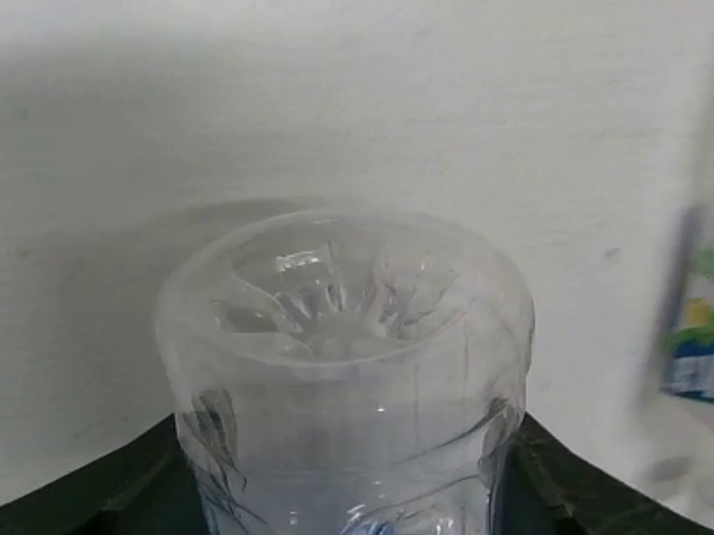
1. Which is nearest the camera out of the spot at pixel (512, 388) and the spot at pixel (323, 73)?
The spot at pixel (323, 73) sits closer.
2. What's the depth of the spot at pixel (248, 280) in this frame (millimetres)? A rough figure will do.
It's about 188mm away.
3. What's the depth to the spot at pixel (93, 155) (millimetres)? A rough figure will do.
The depth is 168mm.
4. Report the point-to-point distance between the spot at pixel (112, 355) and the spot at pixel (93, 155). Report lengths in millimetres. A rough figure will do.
54mm
